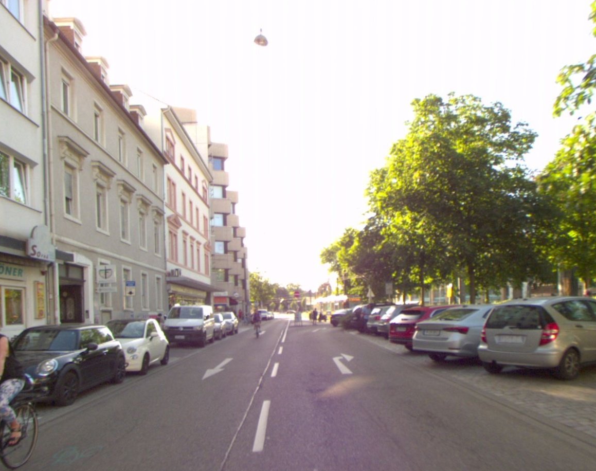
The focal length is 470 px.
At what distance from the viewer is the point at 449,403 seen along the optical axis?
308 inches

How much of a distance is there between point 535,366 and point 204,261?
38730 millimetres

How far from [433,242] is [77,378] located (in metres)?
15.4

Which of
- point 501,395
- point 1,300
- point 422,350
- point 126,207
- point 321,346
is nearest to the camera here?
point 501,395

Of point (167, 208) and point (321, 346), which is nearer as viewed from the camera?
point (321, 346)

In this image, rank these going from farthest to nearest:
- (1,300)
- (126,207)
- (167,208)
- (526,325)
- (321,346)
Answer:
(167,208), (126,207), (321,346), (1,300), (526,325)

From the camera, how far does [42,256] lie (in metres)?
13.8

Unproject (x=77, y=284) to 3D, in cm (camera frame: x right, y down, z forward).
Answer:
(-886, 200, 1860)

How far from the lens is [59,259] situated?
15030mm

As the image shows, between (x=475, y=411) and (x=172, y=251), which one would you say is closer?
(x=475, y=411)

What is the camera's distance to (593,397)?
774 centimetres

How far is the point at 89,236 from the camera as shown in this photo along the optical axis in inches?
782

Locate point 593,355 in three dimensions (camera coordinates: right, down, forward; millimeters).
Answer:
(5671, 2318, 8800)

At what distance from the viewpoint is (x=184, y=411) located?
784 cm

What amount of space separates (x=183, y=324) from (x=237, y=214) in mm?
58143

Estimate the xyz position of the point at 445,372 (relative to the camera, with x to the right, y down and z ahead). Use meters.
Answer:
(3.65, 3.39, 11.22)

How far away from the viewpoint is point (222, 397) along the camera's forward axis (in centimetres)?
896

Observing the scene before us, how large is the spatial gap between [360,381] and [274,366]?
3.75 m

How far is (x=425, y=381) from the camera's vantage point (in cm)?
1026

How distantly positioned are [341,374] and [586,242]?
16685 mm

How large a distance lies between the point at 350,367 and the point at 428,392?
4218 mm

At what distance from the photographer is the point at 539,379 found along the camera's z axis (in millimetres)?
9618

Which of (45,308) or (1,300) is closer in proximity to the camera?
(1,300)
